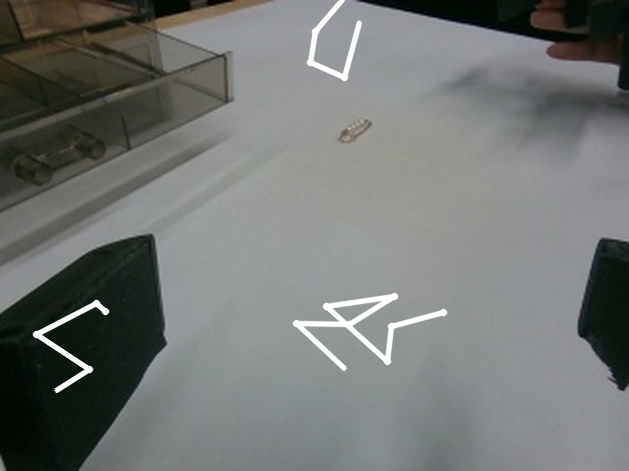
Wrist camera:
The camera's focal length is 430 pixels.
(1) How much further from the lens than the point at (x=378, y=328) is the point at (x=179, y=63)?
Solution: About 8.6 cm
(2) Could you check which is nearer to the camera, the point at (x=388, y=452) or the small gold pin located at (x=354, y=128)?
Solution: The point at (x=388, y=452)
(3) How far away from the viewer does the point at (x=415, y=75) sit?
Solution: About 40.8 cm
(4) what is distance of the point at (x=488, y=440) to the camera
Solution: About 14.5 cm
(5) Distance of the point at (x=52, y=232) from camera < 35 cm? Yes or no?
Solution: Yes
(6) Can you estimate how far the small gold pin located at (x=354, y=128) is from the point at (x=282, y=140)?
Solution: About 5.7 cm
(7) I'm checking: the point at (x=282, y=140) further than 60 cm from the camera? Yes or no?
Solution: No
